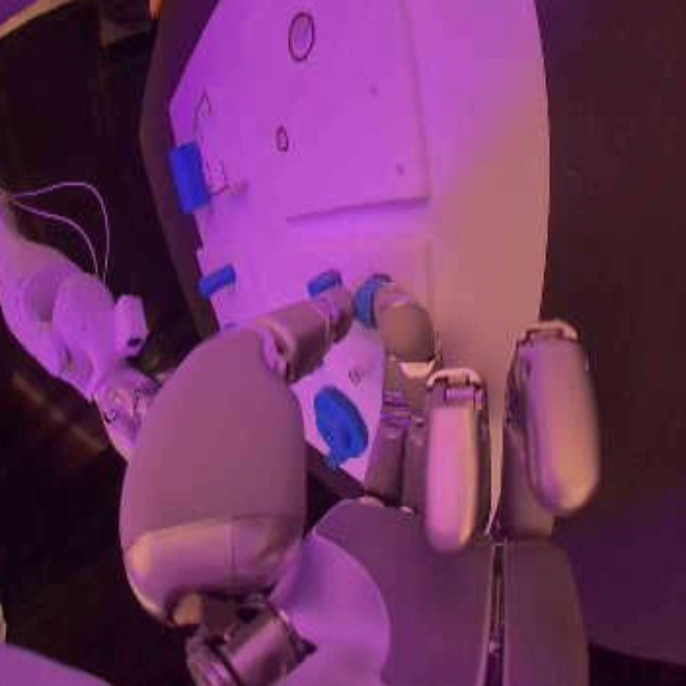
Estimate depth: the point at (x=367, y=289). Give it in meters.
It's about 0.135 m away.
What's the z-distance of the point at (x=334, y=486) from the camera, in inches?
About 13.2 in from the camera.
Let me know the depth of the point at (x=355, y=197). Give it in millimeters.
I'd say 127 mm.
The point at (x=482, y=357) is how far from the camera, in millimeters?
Roughly 118 mm from the viewpoint.
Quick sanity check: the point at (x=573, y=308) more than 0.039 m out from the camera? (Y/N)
Y
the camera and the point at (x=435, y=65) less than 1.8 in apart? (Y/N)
N
